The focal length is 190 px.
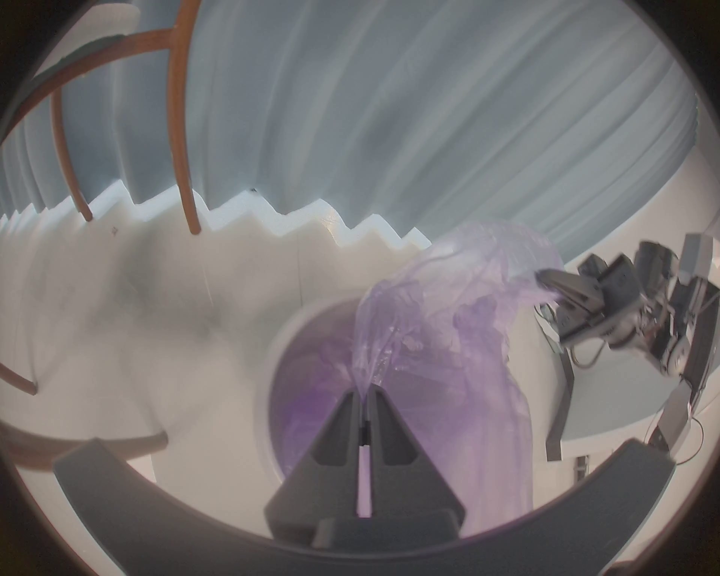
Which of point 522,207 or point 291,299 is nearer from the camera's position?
point 291,299

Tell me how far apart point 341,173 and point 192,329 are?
0.516 meters

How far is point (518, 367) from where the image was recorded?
2.470 feet

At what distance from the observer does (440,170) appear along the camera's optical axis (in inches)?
19.12

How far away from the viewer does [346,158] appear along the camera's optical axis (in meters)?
0.454

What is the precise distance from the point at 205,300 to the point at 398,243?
25.27 inches

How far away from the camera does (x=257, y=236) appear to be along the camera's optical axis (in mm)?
463

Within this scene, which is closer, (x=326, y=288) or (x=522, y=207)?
(x=326, y=288)

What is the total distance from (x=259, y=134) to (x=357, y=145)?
239mm

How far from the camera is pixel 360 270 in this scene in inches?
22.28

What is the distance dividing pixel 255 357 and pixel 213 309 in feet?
0.429

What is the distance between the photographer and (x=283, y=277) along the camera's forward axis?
443mm

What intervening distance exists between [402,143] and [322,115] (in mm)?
175

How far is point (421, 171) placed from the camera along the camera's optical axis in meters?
0.518

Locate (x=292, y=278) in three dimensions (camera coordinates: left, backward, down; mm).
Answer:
(160, -452, -23)

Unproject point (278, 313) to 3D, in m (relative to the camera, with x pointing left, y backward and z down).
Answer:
(0.173, -0.396, 0.054)

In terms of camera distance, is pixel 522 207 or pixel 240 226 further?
pixel 522 207

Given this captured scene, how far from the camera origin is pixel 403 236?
683mm

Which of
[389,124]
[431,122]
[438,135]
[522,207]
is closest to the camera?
[431,122]

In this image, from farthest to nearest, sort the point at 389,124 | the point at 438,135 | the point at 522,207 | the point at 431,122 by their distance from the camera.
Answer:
the point at 522,207
the point at 438,135
the point at 389,124
the point at 431,122

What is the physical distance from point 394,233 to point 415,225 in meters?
0.098

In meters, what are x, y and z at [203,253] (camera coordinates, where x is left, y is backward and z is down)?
(0.362, -0.375, -0.082)

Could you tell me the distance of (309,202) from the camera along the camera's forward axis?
0.529 m
